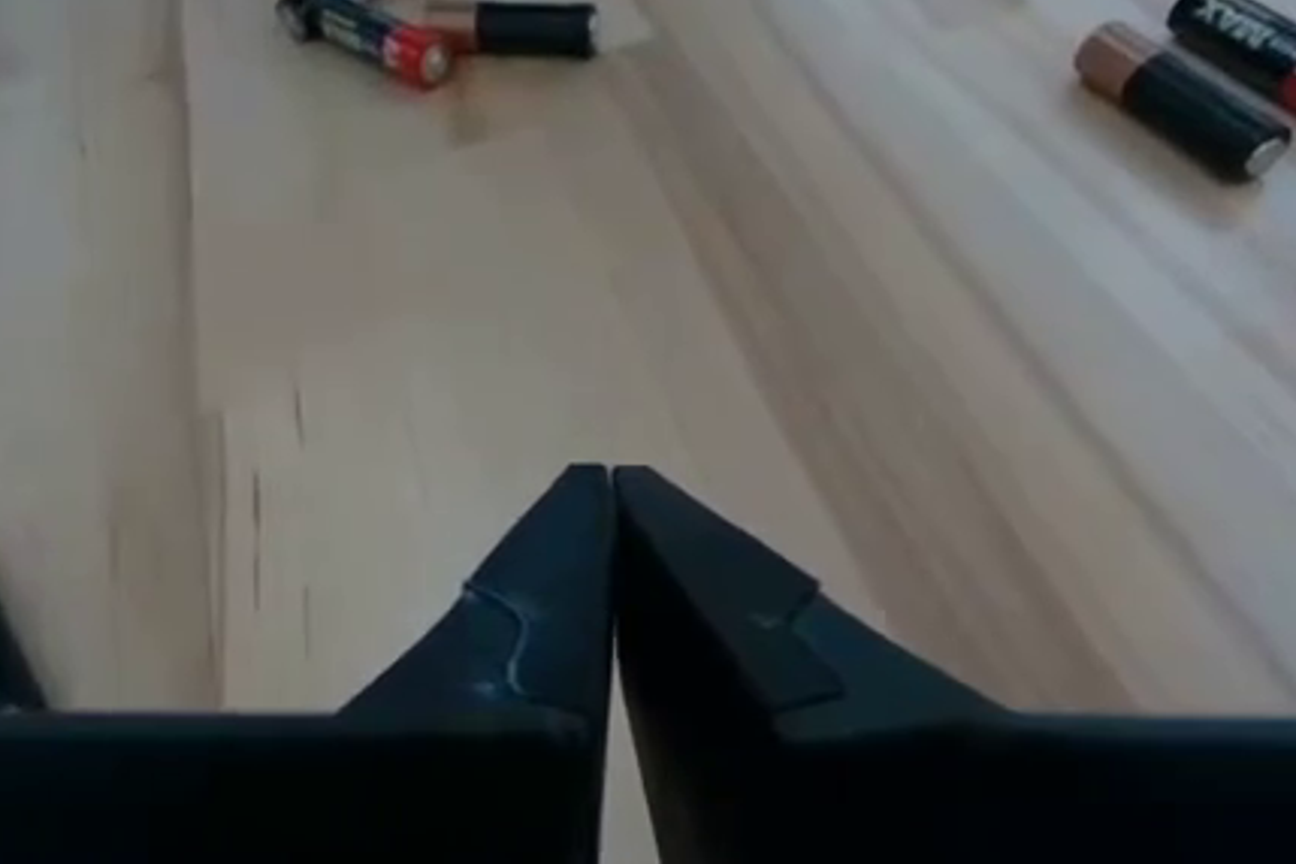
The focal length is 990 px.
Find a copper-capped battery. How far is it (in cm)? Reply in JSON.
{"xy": [1218, 131], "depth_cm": 20.8}
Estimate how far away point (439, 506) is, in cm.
18.5
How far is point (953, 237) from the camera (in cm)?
21.1
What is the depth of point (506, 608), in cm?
7.1
